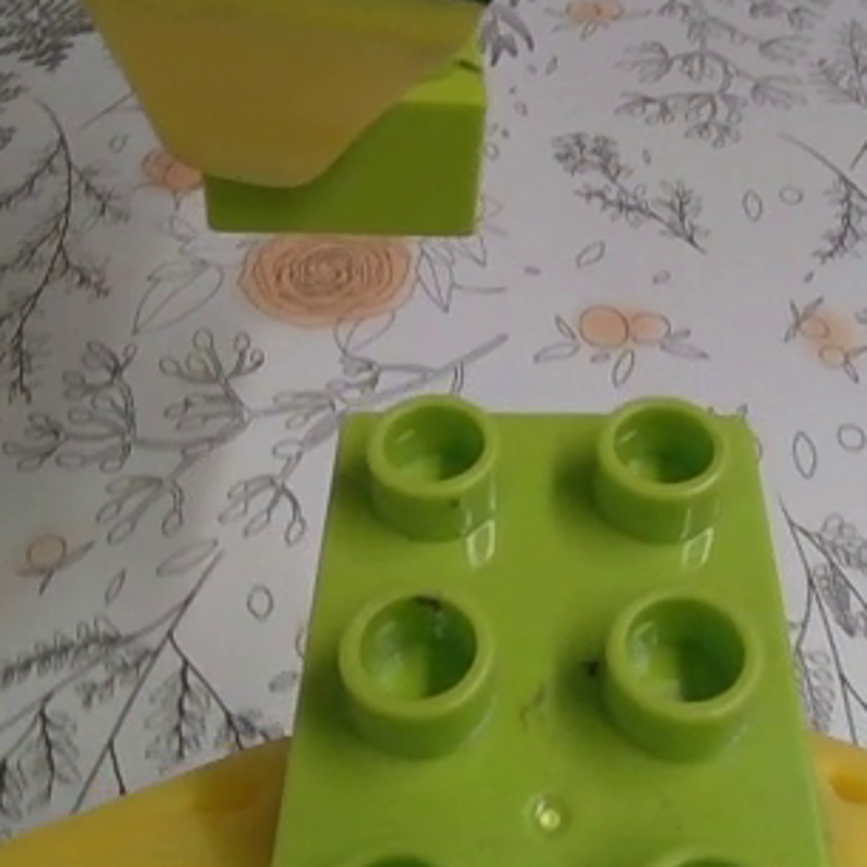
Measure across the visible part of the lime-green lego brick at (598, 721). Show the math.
Physical size: about 3.1 cm
Endpoints: (298, 718), (801, 724)
Apparent size = sqrt((801 - 298)^2 + (724 - 718)^2) = 503 px
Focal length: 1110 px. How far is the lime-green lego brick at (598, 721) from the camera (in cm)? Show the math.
Depth = focal length * physical size / apparent size = 1110 * 3.1 / 503 = 6.8 cm
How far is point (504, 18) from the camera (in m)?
0.334
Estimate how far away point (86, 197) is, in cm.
27.1
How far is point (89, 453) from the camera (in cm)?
21.6
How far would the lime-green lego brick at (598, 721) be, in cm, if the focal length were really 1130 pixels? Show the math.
Depth = focal length * physical size / apparent size = 1130 * 3.1 / 503 = 7.0 cm
